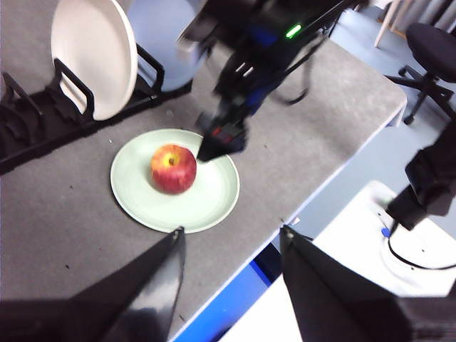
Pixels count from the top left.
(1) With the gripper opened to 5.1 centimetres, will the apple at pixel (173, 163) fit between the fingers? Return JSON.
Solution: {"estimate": false}
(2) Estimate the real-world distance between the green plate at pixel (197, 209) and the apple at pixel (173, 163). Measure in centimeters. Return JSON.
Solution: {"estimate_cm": 8.4}
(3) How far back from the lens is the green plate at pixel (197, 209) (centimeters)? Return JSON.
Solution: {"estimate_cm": 50.2}
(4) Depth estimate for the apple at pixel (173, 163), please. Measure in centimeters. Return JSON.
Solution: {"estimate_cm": 47.1}
